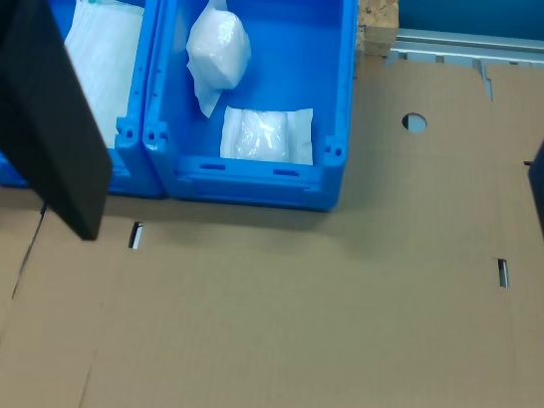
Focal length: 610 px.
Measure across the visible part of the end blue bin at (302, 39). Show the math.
Physical size ≈ 14.8 cm
Opposite edges: (147, 91), (349, 105)
Size in the image = √((349 − 147)² + (105 − 91)²) = 202 px
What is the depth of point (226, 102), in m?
0.58
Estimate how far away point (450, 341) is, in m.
0.49
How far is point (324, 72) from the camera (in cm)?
59.7
